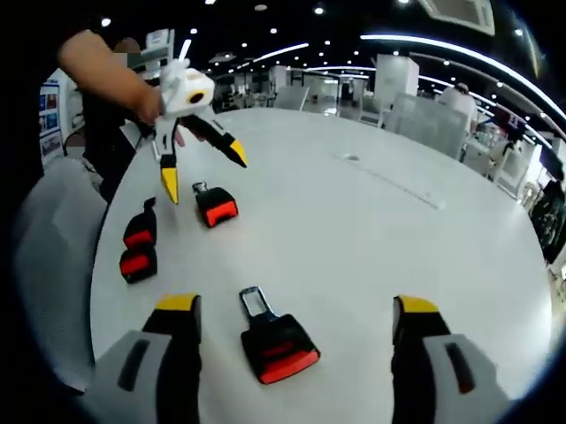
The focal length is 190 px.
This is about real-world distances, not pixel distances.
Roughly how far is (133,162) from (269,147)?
57.3 cm

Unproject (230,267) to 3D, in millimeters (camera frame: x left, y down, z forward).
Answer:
(67, 58, 197)

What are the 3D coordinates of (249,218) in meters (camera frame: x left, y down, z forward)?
(0.057, 0.004, 0.265)

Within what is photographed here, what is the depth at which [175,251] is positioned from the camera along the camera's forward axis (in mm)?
211

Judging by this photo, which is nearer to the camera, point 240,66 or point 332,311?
point 332,311

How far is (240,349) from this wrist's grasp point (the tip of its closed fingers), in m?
0.070

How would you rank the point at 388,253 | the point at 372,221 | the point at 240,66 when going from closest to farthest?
the point at 388,253, the point at 372,221, the point at 240,66

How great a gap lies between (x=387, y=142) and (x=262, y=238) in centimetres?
70.1

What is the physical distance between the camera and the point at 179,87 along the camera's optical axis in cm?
16.9

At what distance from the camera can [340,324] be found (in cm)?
14.6

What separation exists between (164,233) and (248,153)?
1.083ft

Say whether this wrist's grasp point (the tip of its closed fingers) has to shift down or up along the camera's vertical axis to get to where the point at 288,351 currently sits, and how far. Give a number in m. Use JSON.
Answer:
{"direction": "down", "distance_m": 0.031}

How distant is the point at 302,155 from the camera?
18.36 inches

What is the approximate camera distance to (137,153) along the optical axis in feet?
2.140

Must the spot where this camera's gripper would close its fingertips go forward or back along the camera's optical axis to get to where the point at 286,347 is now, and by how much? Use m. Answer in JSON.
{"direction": "back", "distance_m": 0.019}

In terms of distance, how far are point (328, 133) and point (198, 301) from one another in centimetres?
73.6

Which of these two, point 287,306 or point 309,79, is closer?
point 287,306

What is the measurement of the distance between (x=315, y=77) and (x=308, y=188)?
682.2 cm

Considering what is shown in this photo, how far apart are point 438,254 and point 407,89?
507.1 centimetres

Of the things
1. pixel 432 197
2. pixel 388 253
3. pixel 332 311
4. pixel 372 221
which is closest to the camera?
pixel 332 311

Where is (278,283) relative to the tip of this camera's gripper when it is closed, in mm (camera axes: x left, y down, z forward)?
(16, 8, 57)

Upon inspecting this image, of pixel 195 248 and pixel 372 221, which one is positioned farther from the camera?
pixel 372 221

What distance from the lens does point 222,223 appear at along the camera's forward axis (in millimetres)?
256

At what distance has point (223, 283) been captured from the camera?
0.179 m

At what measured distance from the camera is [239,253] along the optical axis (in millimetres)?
213

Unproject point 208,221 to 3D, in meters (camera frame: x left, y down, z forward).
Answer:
(0.112, 0.007, 0.240)

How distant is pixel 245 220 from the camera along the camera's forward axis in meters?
0.262
